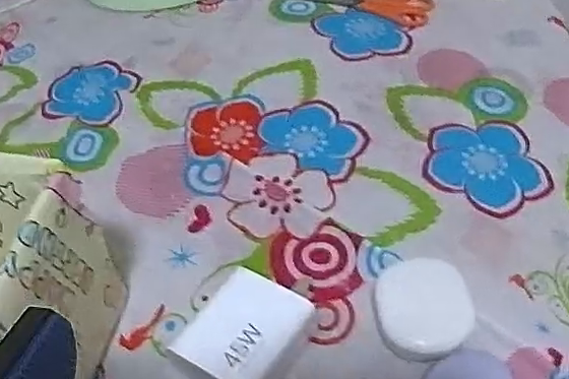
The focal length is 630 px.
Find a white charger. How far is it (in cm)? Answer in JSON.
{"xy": [241, 343], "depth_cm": 26.1}
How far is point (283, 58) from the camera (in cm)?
47.1
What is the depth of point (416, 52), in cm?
47.4
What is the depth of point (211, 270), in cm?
32.4
